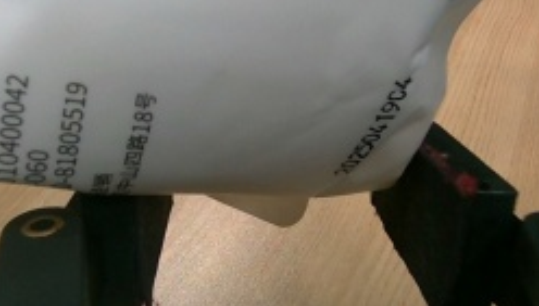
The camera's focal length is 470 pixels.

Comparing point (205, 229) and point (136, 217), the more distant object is point (205, 229).
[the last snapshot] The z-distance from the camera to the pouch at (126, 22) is 47mm.
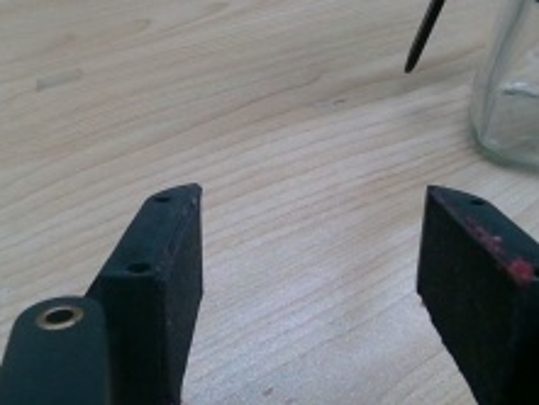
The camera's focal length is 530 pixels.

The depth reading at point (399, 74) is 267mm.
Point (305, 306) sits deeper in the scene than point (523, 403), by 88mm.
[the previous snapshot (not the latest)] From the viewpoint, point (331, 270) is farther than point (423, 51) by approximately 97mm.
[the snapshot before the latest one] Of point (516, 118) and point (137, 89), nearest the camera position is point (137, 89).
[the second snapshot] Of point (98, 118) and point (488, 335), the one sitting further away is point (98, 118).
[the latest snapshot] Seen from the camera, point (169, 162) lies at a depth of 209mm.
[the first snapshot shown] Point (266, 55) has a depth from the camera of 52mm.
